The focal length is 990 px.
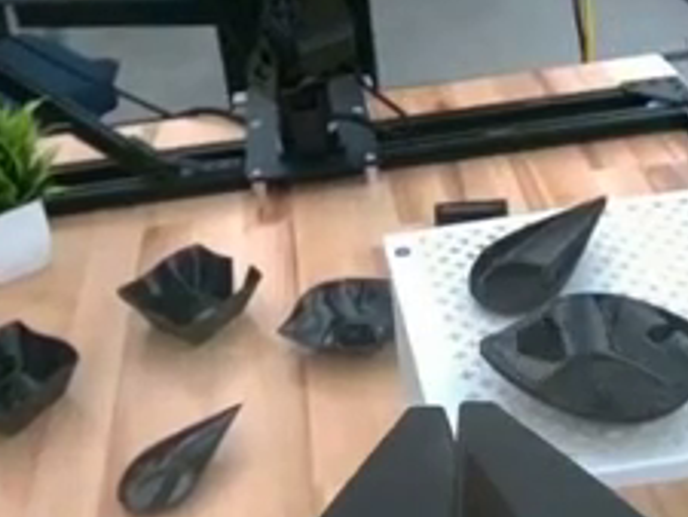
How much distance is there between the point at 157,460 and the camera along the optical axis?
629 millimetres

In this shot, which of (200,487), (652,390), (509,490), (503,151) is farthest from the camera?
(503,151)

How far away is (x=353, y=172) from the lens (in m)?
0.932

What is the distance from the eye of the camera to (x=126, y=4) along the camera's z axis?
1292 millimetres

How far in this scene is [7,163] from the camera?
80.0 centimetres

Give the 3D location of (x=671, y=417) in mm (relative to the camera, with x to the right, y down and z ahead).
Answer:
(148, 72, 444)

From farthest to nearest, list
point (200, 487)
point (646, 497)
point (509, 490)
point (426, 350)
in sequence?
point (200, 487)
point (646, 497)
point (426, 350)
point (509, 490)

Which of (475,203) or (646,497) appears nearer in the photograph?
(646,497)

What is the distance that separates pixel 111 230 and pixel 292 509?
0.396m

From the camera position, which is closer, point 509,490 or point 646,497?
point 509,490

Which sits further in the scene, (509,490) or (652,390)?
(652,390)

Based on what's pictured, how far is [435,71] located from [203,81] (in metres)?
0.722

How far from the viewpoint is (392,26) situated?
11.233 feet

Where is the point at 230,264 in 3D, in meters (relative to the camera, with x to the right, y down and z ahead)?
(-0.088, 0.005, 0.780)

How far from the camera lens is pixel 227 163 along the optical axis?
960mm

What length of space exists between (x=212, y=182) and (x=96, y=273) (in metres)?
0.152

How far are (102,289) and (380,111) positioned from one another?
36.7cm

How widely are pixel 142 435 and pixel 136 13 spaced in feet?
2.550

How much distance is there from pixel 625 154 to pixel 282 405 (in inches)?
17.09

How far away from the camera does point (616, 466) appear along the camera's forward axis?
0.423m

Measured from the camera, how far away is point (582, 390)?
0.431m

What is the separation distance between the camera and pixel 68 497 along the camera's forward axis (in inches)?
24.78

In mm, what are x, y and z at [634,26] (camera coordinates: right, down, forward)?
(946, -754, 3223)
